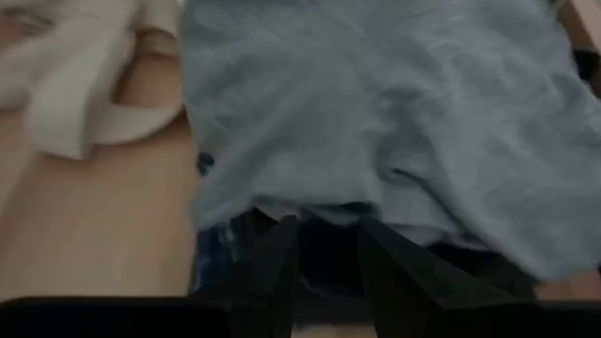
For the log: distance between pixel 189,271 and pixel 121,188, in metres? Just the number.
0.086
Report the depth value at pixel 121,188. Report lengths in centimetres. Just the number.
25.8
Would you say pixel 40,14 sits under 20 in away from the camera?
Yes
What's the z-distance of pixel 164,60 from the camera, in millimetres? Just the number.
323
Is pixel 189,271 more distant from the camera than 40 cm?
No
